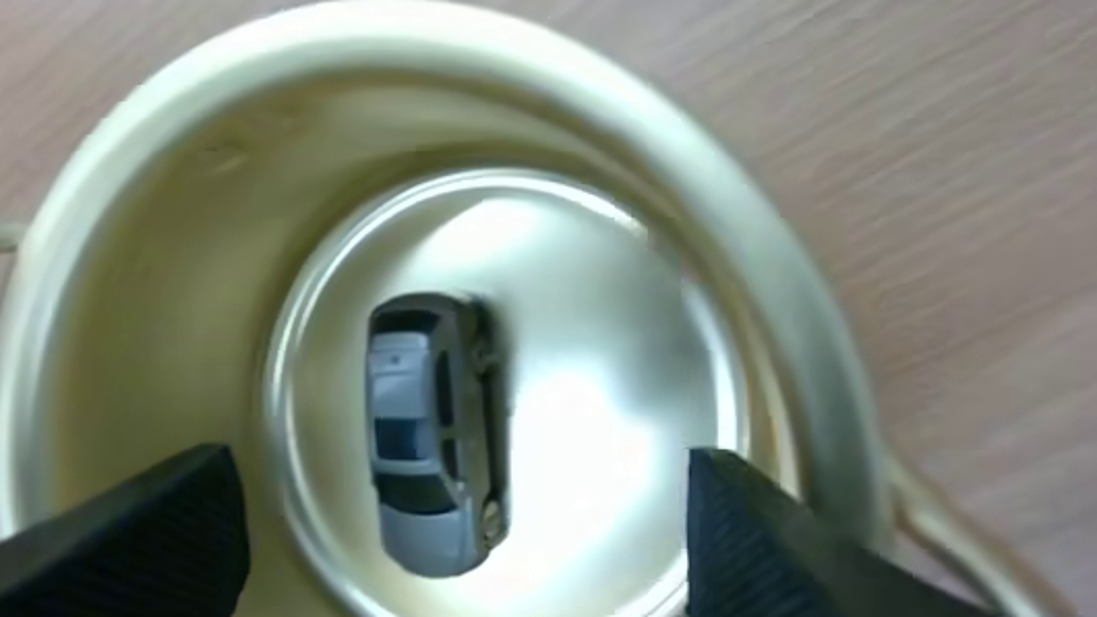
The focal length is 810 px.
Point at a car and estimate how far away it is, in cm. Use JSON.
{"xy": [431, 433], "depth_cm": 16.9}
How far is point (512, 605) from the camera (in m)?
0.19
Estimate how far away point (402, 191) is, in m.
0.19
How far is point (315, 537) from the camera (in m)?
0.20
